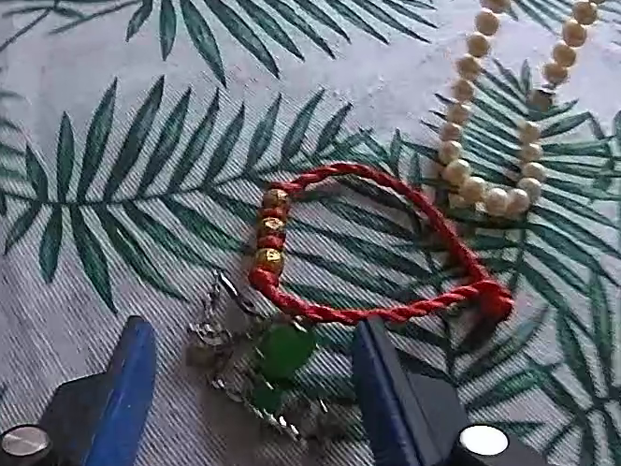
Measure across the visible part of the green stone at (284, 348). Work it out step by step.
Real size ≈ 1.4 cm
Edge pixels: (265, 378), (300, 325)
Size in the image = √((300 − 265)² + (378 − 325)²) = 64 px
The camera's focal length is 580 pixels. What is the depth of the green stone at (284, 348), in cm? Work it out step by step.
Distance from the camera = focal length × real size / size in the image = 580 × 1.4 / 64 = 12.7 cm
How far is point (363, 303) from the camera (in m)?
0.139
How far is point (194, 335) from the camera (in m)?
0.132
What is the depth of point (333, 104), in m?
0.182
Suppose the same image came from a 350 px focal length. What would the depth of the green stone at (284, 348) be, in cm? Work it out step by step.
Distance from the camera = focal length × real size / size in the image = 350 × 1.4 / 64 = 7.7 cm
